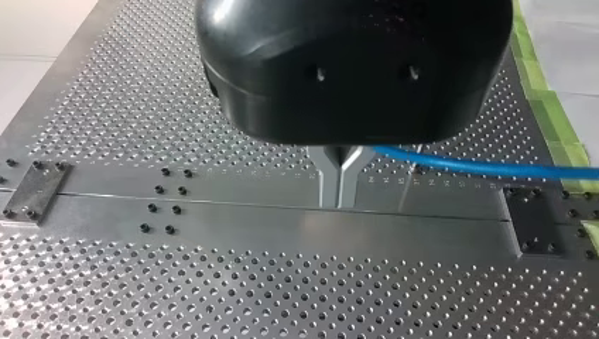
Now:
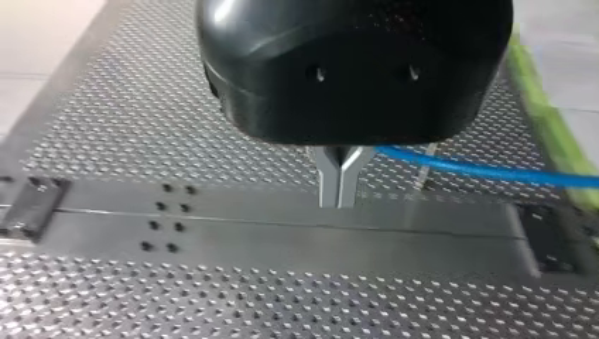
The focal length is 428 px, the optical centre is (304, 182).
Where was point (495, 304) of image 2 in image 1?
[476, 283]
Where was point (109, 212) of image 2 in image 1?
[111, 195]
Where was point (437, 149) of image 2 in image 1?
hidden
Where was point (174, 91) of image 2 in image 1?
[175, 75]
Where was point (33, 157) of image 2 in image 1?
[38, 142]
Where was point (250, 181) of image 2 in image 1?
[247, 165]
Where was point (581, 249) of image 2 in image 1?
[564, 231]
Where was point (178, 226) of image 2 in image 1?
[177, 209]
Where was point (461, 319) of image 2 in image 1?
[444, 298]
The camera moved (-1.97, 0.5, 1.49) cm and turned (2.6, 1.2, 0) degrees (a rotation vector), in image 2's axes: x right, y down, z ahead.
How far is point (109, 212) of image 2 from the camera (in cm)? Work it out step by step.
Match in image 1: (111, 195)
Lens distortion: small
Without the rotation = (111, 195) rotated by (-2.6, -1.2, 0) degrees = (100, 215)
Disparity in x = 100 - 109 = -9 px, too small to triangulate
Depth by eye ≈ 53.3 cm
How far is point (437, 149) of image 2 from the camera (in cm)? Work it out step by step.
Match in image 1: hidden, so can't triangulate
Depth by eye ≈ 62.5 cm
